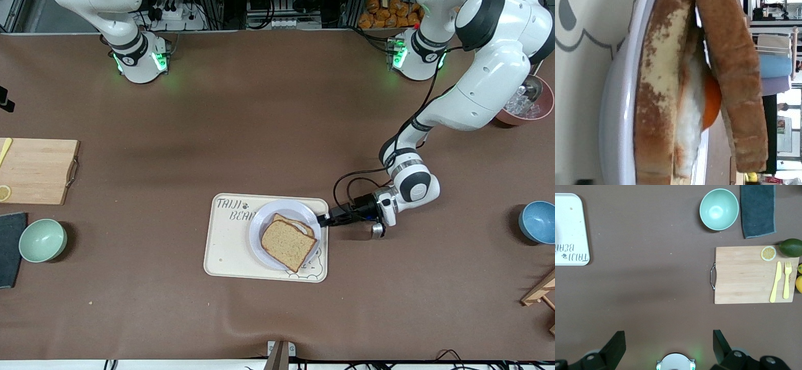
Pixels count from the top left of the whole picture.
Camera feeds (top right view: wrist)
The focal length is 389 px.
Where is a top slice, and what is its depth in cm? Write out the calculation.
Position in the image: (723, 70)
Endpoints: (709, 54), (753, 43)
Size in pixels = √((753 − 709)² + (54 − 43)²) = 45 px
Actual size ≈ 2.1 cm
Distance = focal length × actual size / size in pixels = 389 × 2.1 / 45 = 18.2 cm
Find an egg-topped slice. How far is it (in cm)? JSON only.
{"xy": [664, 90], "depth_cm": 17.5}
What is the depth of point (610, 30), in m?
0.230
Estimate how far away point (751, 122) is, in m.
0.180
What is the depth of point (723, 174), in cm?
81.2
